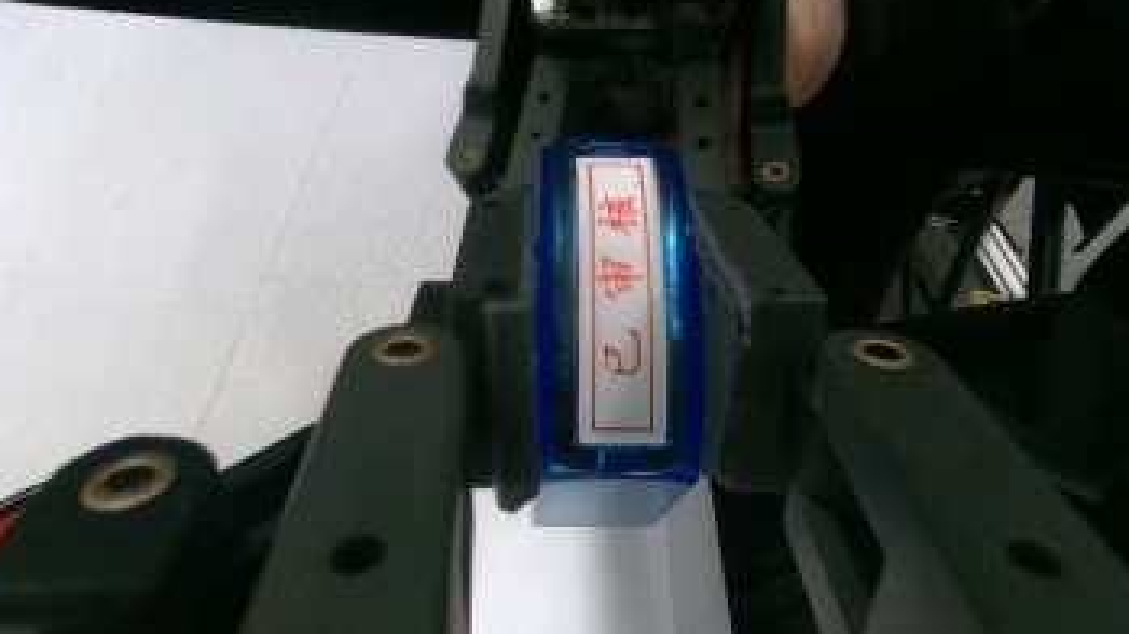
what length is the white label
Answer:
5 centimeters
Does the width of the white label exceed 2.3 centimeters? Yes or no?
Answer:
no
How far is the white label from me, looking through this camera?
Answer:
10 centimeters
